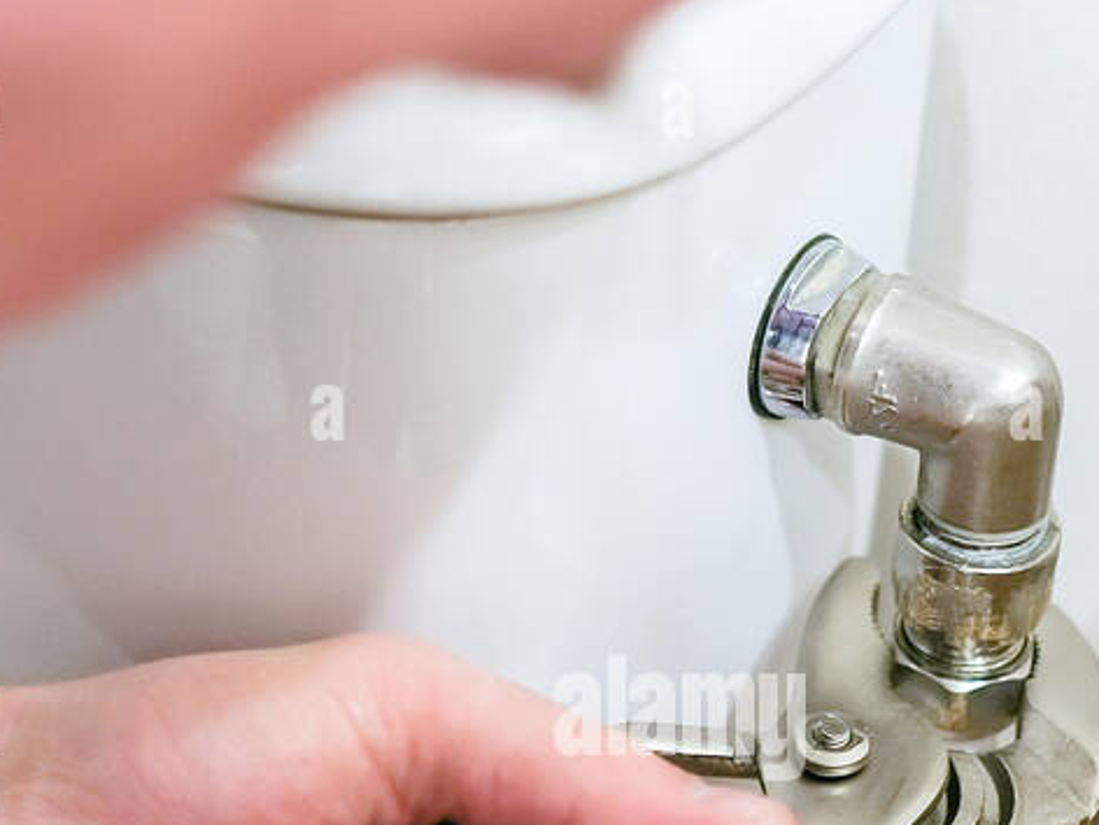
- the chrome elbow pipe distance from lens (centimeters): 44
